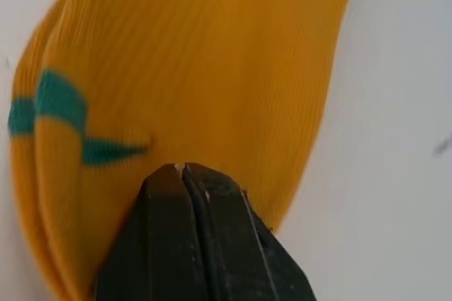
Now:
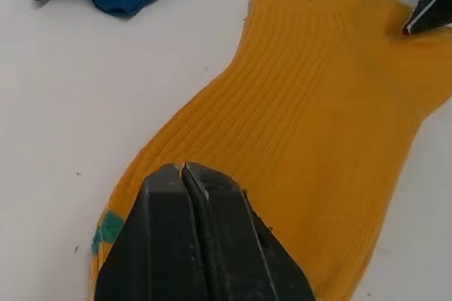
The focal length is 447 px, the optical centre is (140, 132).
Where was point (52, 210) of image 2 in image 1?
out of view
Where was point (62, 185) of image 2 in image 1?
out of view
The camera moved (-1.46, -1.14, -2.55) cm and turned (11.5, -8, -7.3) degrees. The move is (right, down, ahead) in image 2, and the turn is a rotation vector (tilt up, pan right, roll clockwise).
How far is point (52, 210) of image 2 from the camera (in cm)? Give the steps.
Match in image 1: out of view, so can't triangulate
Depth ≈ 14.3 cm
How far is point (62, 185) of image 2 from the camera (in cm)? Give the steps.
Match in image 1: out of view, so can't triangulate
Depth ≈ 14.9 cm
